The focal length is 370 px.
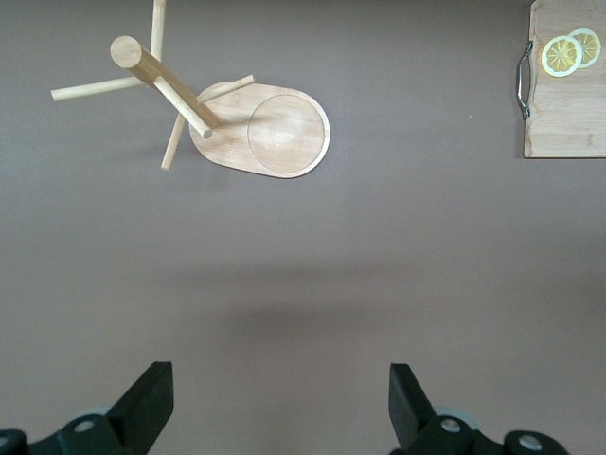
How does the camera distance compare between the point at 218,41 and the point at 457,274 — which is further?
the point at 457,274

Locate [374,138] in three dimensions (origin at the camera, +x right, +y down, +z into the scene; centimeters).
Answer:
(10.9, -14.7, 58.1)

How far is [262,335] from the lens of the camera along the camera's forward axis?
0.61 m

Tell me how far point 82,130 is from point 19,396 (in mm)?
456

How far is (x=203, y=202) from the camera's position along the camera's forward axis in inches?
23.01

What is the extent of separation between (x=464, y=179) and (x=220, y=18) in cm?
45.7

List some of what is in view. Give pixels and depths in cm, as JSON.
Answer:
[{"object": "rack", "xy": [270, 133], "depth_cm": 56.7}, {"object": "board", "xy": [568, 118], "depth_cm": 56.7}]

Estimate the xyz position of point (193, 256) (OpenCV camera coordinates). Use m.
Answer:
(-0.182, 0.040, 0.593)

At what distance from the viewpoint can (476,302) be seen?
0.61 m

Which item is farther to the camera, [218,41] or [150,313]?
[150,313]

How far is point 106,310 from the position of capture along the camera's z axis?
59.9 cm

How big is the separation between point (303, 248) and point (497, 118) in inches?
14.70

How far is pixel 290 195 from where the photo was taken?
0.59 m

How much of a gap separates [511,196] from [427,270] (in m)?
0.18

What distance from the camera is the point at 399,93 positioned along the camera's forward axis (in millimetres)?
574

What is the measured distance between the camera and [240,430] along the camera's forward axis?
2.060ft

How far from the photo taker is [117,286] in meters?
0.59

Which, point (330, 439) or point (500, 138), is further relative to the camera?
point (330, 439)
